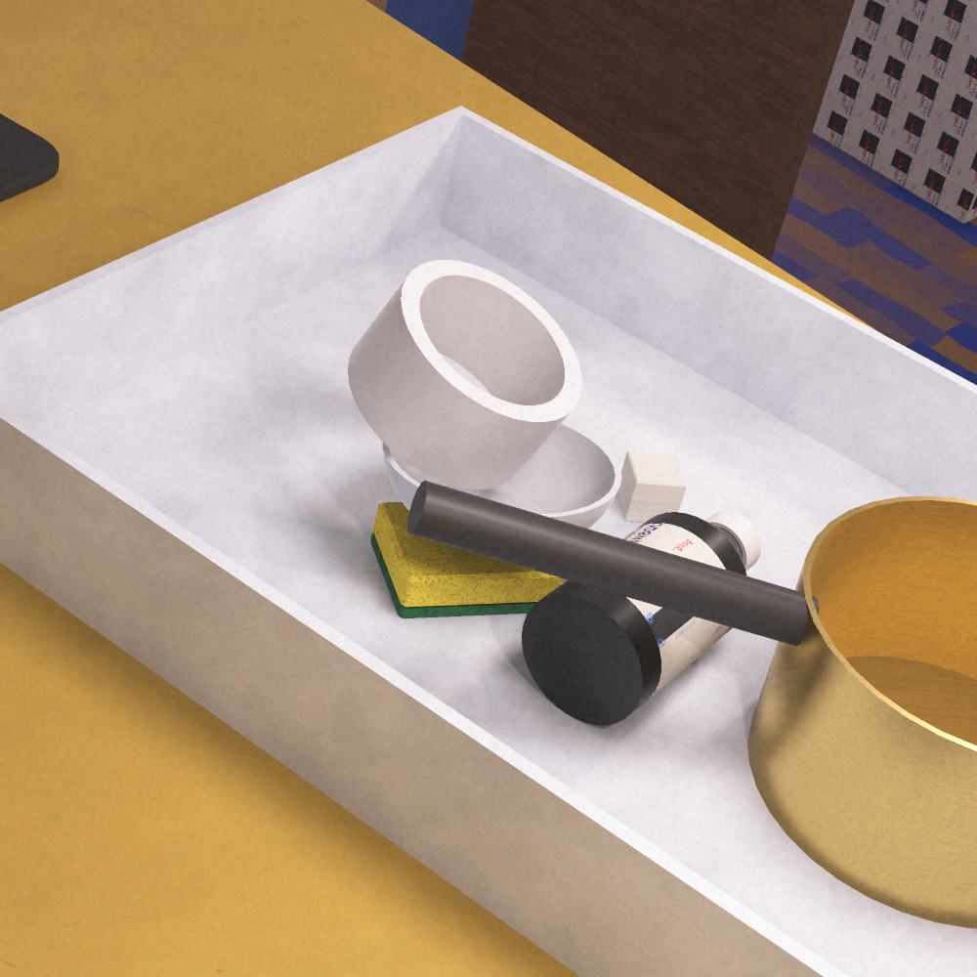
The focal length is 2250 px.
Please determine how far apart the block near (650,486) and the bottle near (626,636) are.
a. 1.8 cm b. 7.7 cm c. 3.7 cm d. 16.0 cm
-> d. 16.0 cm
Tell me the distance from the viewpoint to the block near (650,486).
a. 108.6 cm b. 53.8 cm
-> a. 108.6 cm
If I'm looking through this camera, how far away is the bottle near (626,636)?
a. 62.2 cm b. 94.0 cm c. 41.2 cm
-> b. 94.0 cm
